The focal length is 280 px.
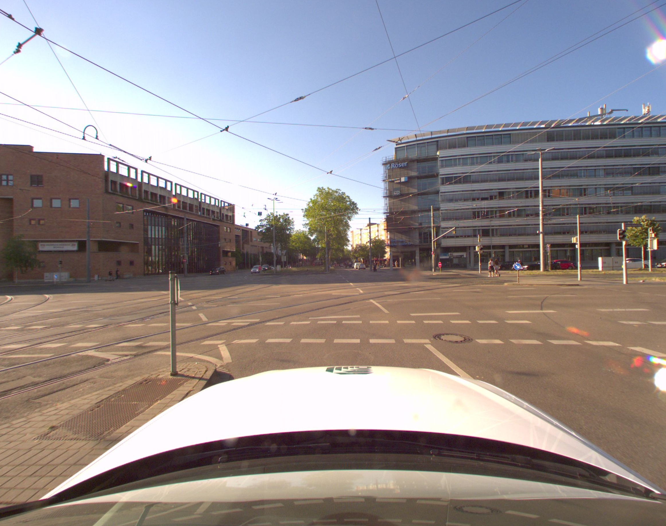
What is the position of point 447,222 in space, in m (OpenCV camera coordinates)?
(21.22, -7.32, 50.12)

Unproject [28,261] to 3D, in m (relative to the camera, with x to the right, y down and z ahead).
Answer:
(-42.61, -0.16, 41.20)

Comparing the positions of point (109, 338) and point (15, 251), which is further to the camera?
point (15, 251)

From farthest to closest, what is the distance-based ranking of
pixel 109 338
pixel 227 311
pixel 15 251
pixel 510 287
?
1. pixel 15 251
2. pixel 510 287
3. pixel 227 311
4. pixel 109 338

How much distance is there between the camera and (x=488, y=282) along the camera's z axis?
1969 cm

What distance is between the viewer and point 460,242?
162 ft

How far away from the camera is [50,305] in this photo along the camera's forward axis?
43.8 ft

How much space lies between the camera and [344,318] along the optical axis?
8.00 m

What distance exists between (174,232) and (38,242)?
19.4 meters

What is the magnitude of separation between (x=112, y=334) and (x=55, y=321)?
3919 mm

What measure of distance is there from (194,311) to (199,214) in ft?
223

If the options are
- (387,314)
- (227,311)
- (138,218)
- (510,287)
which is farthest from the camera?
(138,218)

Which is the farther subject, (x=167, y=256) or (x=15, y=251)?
(x=167, y=256)

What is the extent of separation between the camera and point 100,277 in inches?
1841

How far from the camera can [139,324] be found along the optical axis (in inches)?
326

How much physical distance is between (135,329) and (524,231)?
56313 millimetres

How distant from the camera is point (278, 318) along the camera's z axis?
8.56 metres

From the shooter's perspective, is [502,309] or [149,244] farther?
[149,244]

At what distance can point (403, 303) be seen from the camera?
1052 cm

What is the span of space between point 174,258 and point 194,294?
49.0m

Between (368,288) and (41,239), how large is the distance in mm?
55933

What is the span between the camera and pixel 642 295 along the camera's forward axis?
11.2 meters

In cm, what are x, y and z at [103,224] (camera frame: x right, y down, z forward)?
(-3722, -625, 4734)
